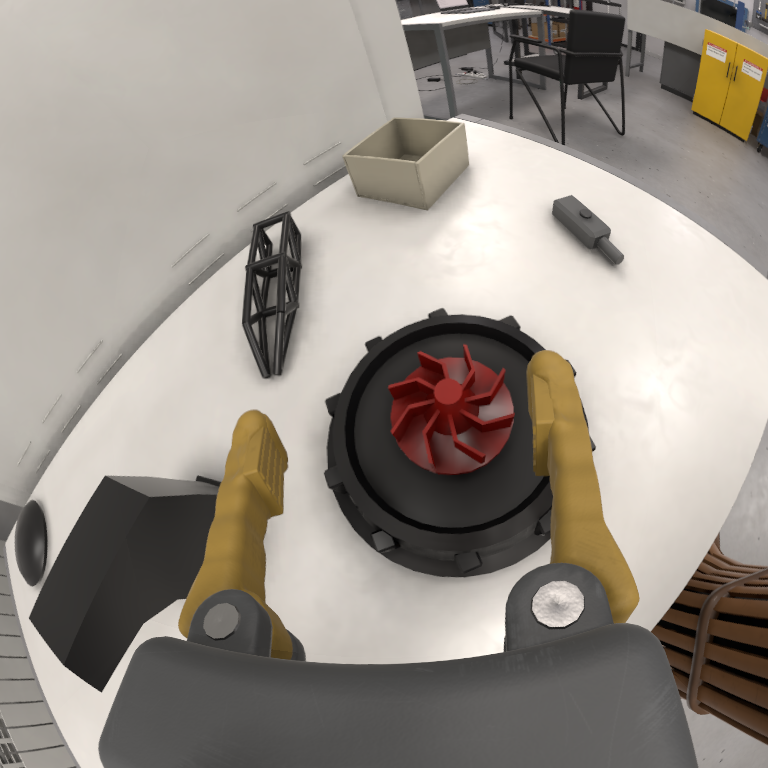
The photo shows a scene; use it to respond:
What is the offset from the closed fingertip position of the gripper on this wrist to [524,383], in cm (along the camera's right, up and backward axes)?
(8.6, 1.1, -8.0)

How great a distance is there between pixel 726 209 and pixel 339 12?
221.5cm

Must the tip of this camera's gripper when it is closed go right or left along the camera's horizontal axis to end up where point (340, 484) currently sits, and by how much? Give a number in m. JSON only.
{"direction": "left", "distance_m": 0.034}

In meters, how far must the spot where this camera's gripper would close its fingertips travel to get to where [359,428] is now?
0.10

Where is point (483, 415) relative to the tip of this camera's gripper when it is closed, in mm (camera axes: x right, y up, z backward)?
(49, -6, -51)

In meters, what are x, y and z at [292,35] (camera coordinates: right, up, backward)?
(-0.116, 0.444, -0.273)

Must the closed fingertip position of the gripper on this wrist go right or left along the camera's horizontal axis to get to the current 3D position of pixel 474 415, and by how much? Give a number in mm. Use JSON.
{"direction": "right", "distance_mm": 44}

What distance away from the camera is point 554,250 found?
0.31 meters

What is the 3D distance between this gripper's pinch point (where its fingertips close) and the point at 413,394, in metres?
0.07

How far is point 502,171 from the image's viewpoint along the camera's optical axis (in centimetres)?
38.5

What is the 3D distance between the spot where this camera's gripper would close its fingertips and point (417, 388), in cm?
6.7

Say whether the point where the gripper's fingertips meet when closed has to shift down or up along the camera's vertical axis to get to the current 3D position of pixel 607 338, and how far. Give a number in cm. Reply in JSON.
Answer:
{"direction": "up", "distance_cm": 5.0}

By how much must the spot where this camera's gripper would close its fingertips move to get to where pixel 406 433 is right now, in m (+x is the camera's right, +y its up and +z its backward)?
(0.007, -0.017, -0.061)

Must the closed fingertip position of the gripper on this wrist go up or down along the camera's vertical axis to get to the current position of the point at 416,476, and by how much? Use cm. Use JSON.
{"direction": "down", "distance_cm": 4.6}

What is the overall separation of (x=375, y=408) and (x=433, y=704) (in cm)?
20.7

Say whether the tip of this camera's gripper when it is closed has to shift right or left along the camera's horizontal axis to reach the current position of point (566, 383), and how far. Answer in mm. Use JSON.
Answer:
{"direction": "right", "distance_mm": 54}

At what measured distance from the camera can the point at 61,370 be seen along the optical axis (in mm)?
355

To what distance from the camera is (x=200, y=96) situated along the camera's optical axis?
0.27 m

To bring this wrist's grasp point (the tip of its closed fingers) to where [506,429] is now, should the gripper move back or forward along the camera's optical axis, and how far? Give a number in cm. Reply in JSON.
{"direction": "forward", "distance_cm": 4.9}

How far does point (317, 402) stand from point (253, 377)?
8.1 cm
